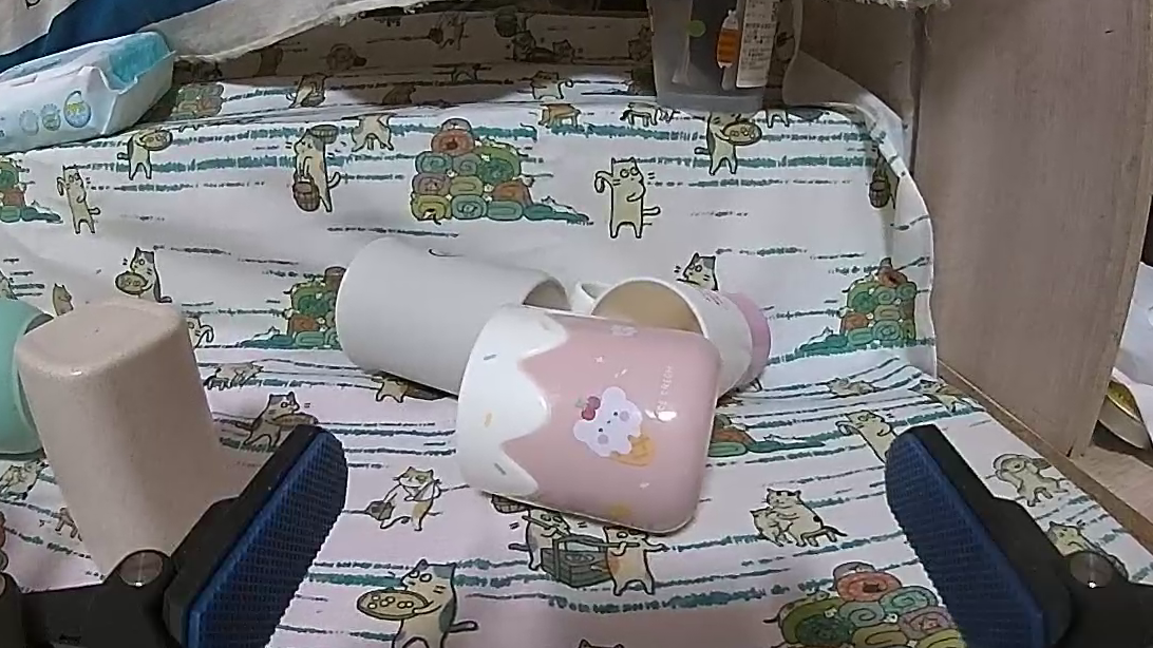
Suppose the white cup at x=416, y=308 and the pink-and-white cup at x=580, y=413 were aligned directly in front of the lens, one behind the other. Which would hide the other, the pink-and-white cup at x=580, y=413 or the white cup at x=416, y=308? The pink-and-white cup.
If the photo is revealed on screen with an upward wipe, which of the pink-and-white cup at x=580, y=413 or the white cup at x=416, y=308 shows up first? The pink-and-white cup.
